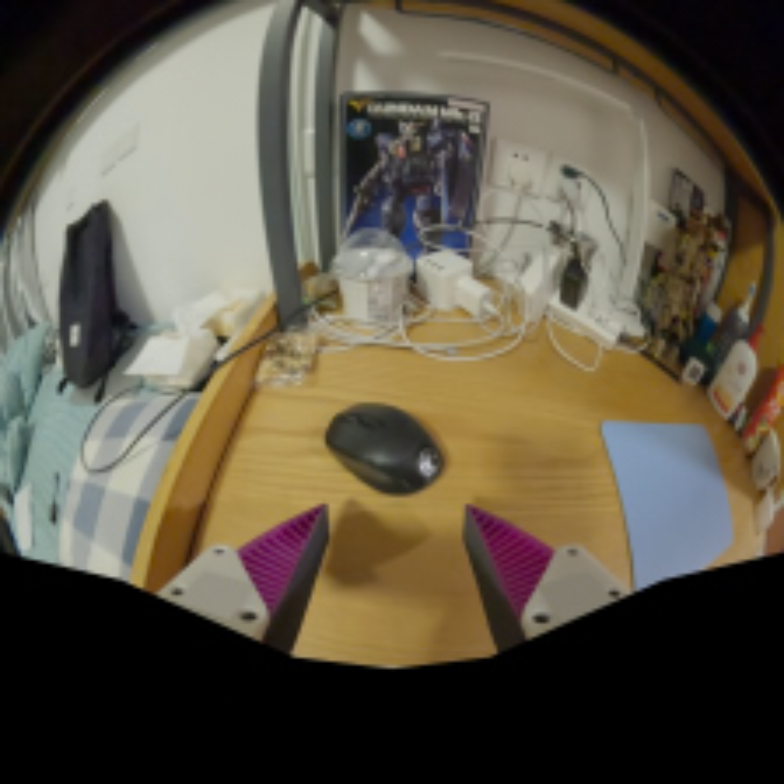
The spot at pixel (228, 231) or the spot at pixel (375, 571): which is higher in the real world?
The spot at pixel (228, 231).
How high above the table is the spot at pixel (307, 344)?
Approximately 2 cm.
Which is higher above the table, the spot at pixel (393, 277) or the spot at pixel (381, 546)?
The spot at pixel (393, 277).
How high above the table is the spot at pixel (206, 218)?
Approximately 12 cm.
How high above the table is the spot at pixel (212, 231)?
Approximately 9 cm.
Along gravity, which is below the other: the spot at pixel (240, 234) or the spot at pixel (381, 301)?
The spot at pixel (381, 301).
